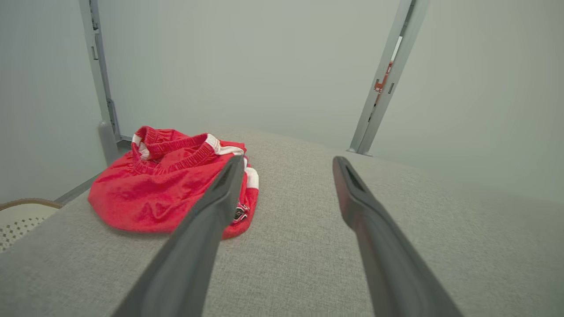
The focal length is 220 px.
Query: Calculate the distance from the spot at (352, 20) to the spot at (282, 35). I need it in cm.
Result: 21.3 centimeters.
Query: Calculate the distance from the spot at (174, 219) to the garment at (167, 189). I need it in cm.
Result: 4.5 centimeters.
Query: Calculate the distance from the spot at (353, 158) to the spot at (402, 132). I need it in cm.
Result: 41.3 centimeters.
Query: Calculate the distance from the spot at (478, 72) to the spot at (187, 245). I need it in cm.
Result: 89.2 centimeters.
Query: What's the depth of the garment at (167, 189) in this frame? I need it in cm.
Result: 25.0 centimeters.
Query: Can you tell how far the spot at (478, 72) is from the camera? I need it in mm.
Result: 633 millimeters.
